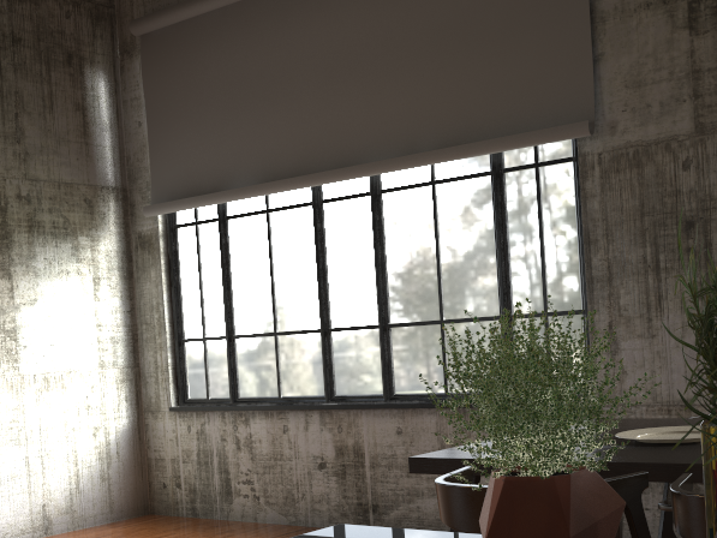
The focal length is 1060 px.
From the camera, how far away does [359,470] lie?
8.27 meters

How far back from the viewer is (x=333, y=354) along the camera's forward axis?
8.59 metres

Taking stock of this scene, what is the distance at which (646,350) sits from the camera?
6747 mm

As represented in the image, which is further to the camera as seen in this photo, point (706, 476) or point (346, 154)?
point (346, 154)

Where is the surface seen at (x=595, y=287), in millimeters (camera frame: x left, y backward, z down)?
(-1565, -6990, 122)

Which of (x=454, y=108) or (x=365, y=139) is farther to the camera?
(x=365, y=139)

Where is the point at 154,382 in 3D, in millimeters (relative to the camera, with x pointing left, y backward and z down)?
(1878, -9854, 1049)

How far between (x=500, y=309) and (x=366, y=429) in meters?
1.51

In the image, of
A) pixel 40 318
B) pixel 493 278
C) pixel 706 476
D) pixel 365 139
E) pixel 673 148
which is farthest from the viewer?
pixel 40 318

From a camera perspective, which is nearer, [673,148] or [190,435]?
[673,148]

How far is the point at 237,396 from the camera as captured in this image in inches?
366

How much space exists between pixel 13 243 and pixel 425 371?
12.2ft

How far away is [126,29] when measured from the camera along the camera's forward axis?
1010 cm

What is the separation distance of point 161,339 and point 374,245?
2557mm

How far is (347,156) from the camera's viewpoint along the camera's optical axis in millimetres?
8314

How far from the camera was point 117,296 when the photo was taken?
9.87 m

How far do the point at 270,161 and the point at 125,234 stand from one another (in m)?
1.93

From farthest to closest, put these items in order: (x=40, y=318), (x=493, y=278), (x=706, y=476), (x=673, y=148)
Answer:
(x=40, y=318) > (x=493, y=278) > (x=673, y=148) > (x=706, y=476)

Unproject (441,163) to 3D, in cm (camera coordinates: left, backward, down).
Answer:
(-61, -793, -77)

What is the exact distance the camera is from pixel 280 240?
8982mm

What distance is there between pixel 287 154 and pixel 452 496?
546 centimetres

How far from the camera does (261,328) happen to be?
29.9 ft

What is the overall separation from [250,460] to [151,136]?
10.1 ft
